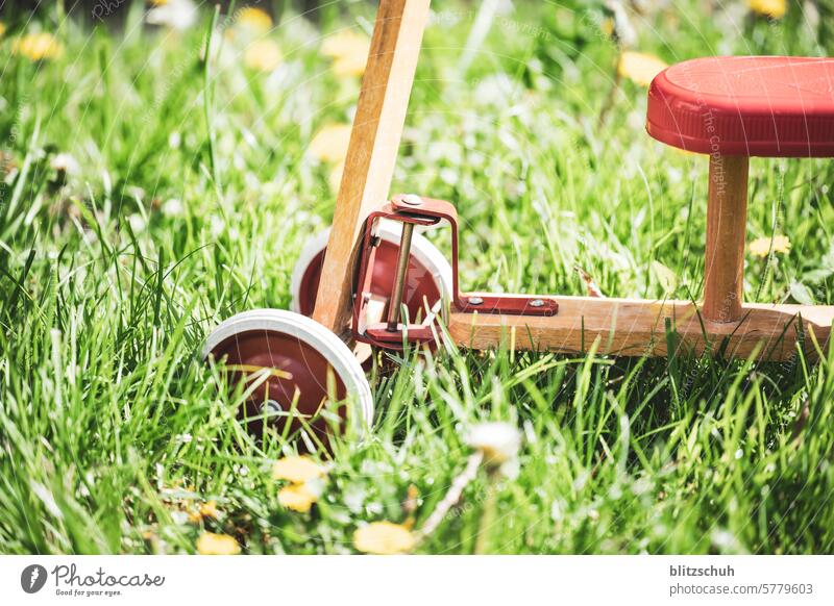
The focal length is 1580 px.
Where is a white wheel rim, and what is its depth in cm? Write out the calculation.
Pixel: (307, 336)
Opposite edges: (234, 316), (369, 386)
Size in the image = √((369 - 234)² + (386 - 316)²) = 152 px
Physical size ≈ 10.4 cm
Depth = focal length × physical size / size in the image = 1580 × 10.4 / 152 = 108.1 cm
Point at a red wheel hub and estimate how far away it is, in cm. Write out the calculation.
Pixel: (281, 379)
Opposite edges: (223, 341), (343, 419)
Size in the image = √((343 - 223)² + (419 - 341)²) = 143 px
Physical size ≈ 9.9 cm
Depth = focal length × physical size / size in the image = 1580 × 9.9 / 143 = 109.4 cm
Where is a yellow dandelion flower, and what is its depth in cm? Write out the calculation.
Pixel: (384, 538)
Opposite edges: (353, 537), (414, 539)
Size in the image = √((414 - 353)² + (539 - 537)²) = 61 px
Physical size ≈ 3.8 cm
Depth = focal length × physical size / size in the image = 1580 × 3.8 / 61 = 98.4 cm
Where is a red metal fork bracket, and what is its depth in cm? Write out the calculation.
Pixel: (458, 299)
Opposite edges: (362, 253), (556, 313)
Size in the image = √((556 - 362)² + (313 - 253)²) = 203 px
Physical size ≈ 14.6 cm
Depth = focal length × physical size / size in the image = 1580 × 14.6 / 203 = 113.6 cm
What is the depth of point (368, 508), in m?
1.015
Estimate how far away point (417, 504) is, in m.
1.024
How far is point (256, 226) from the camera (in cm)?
132.5
